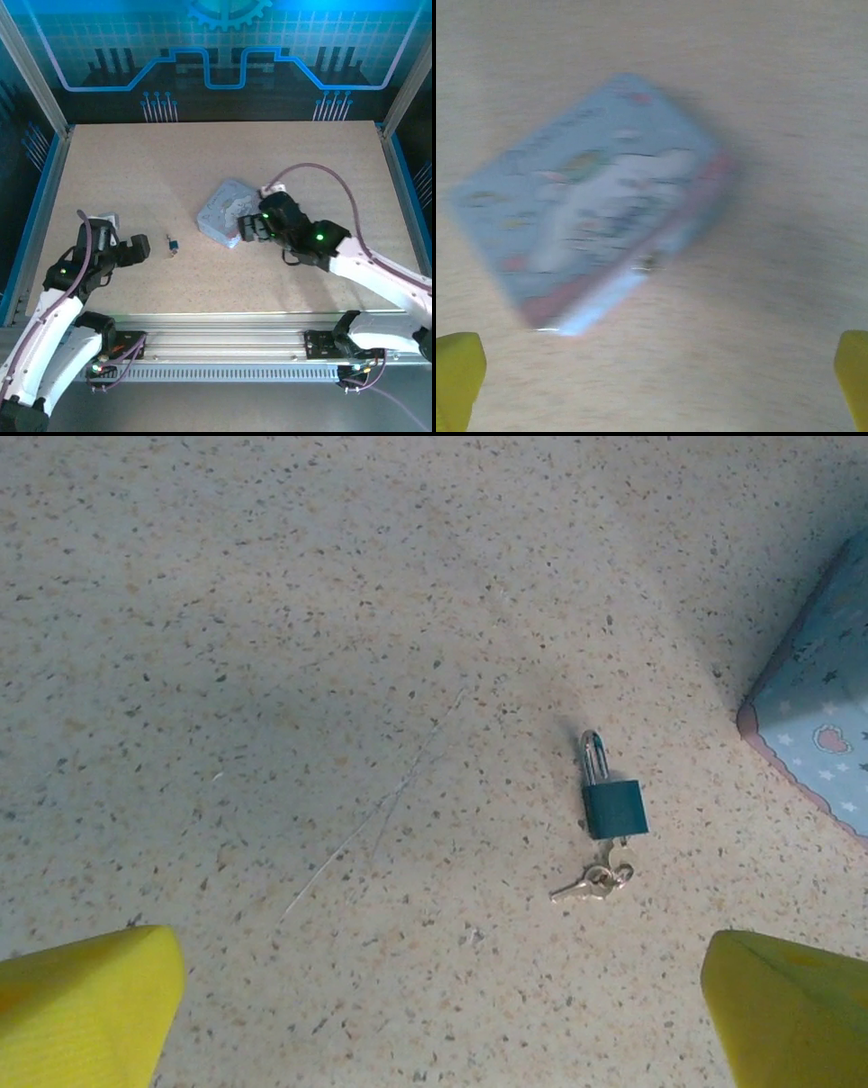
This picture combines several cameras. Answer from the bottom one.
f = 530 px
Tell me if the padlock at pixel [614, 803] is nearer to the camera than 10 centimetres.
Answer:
No.
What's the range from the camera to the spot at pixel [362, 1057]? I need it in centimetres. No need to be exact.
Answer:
About 20 centimetres.
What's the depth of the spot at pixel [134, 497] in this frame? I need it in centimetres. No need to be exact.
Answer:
About 23 centimetres.
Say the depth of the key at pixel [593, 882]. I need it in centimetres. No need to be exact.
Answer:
About 23 centimetres.
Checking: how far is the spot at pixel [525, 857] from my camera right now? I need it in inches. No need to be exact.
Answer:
About 9 inches.
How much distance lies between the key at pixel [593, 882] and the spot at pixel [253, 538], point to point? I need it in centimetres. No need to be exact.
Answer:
About 21 centimetres.
